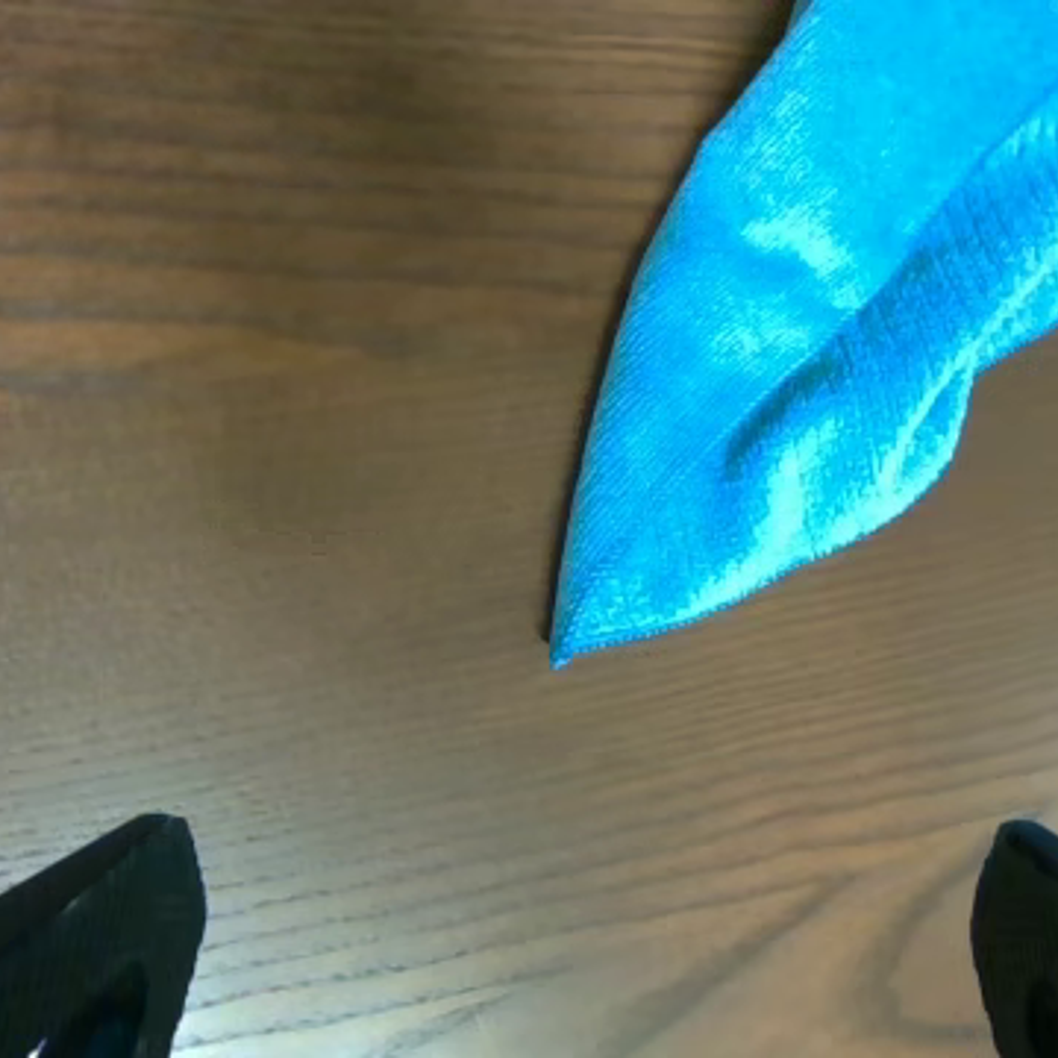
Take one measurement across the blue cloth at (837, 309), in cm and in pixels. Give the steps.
True size ~ 11.1 cm
Opposite edges: (676, 198), (964, 396)
Size in pixels = sqrt((964 - 676)**2 + (396 - 198)**2) = 349 px
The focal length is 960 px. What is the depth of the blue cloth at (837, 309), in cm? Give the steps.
Distance = focal length * true size / size in pixels = 960 * 11.1 / 349 = 30.5 cm
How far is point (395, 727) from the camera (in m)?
0.26
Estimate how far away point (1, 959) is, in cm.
6.5
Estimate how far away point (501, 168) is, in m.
0.28
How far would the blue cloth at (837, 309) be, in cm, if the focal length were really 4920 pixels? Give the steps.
Distance = focal length * true size / size in pixels = 4920 * 11.1 / 349 = 156.5 cm
